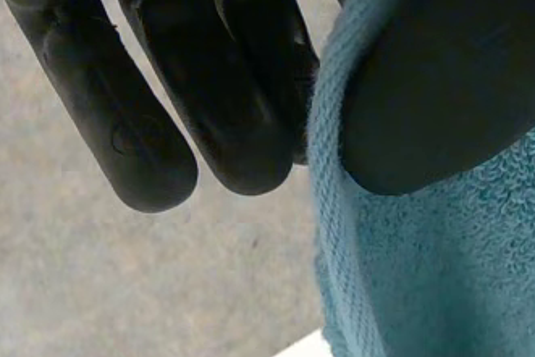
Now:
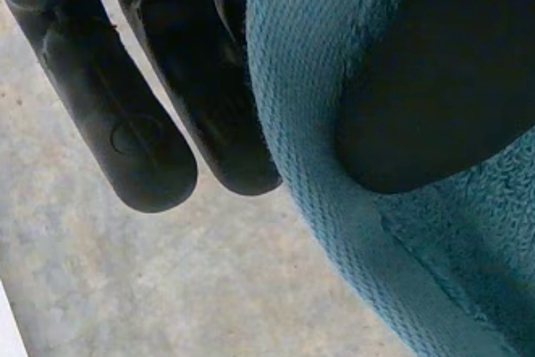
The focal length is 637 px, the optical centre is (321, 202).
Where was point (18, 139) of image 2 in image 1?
out of view
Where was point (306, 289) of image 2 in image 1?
[54, 130]
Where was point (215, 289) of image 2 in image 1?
out of view
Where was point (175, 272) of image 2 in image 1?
out of view
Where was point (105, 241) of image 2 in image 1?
out of view
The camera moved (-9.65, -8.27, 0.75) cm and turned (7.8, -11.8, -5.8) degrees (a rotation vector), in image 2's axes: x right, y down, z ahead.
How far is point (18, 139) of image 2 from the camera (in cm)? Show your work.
Match in image 1: out of view, so can't triangulate
Estimated depth ≈ 59.7 cm
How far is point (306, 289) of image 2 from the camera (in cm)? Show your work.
Match in image 1: (54, 130)
Lens distortion: small
Corrected for the turn = (54, 130) rotated by (-7.8, 11.8, 5.8) degrees = (203, 200)
Shift in x = 203 - 306 = -103 px
Pixels from centre = 203 - 321 = -118 px
Depth = (focal length · move right - pixels from centre · move ahead) / shift = (637 · (-9.65) - (-118) · 0.75) / (-103) = (-6147.05 - (-88.5)) / (-103) = -6058.55 / (-103) = 58.8 cm
